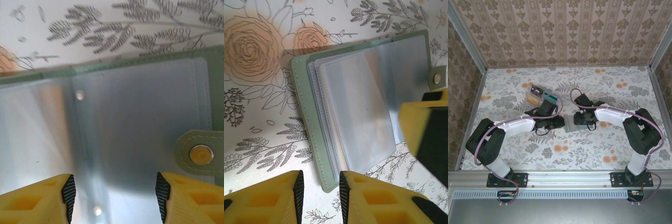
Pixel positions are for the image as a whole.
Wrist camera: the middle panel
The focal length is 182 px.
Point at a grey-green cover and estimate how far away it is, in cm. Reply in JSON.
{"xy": [303, 103], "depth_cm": 12.4}
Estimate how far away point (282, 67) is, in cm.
12.0
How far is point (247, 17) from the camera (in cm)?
10.7
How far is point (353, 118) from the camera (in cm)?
13.8
